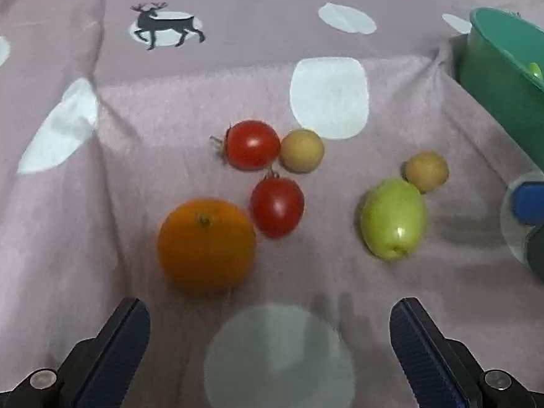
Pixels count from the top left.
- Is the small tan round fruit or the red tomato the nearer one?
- The red tomato
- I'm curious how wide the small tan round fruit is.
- About 2.6 centimeters
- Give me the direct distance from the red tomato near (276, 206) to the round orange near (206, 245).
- About 4.8 centimeters
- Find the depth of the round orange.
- About 15.3 centimeters
